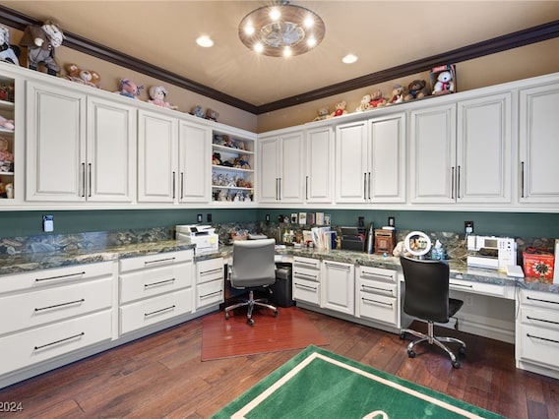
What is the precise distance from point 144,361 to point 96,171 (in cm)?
185

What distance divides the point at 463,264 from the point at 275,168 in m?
2.70

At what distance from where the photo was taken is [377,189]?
130 inches

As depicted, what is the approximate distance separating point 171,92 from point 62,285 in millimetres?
2561

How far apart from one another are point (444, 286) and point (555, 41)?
2.52 meters

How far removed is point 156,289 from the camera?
9.76 ft

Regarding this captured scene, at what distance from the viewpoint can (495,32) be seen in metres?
2.65

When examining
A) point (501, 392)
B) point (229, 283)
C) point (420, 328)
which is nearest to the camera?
point (501, 392)

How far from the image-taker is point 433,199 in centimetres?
294

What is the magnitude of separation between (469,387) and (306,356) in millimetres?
1285

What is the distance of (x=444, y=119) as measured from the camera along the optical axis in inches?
113

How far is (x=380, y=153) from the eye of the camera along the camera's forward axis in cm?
328

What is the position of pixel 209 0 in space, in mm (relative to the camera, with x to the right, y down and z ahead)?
(-562, -1675, 2237)

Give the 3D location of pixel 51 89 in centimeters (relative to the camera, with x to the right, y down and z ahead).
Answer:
(-201, -106, 248)

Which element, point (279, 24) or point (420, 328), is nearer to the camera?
point (279, 24)

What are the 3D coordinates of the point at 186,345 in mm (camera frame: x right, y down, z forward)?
(-925, 1359, 2788)

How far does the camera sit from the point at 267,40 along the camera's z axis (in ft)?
7.62

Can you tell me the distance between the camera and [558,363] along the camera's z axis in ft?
6.95

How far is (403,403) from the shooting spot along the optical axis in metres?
1.93

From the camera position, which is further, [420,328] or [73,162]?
[420,328]

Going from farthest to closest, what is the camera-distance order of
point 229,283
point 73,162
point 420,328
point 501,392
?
point 229,283
point 420,328
point 73,162
point 501,392

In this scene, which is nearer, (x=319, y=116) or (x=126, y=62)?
(x=126, y=62)

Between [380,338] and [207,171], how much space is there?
9.48 feet
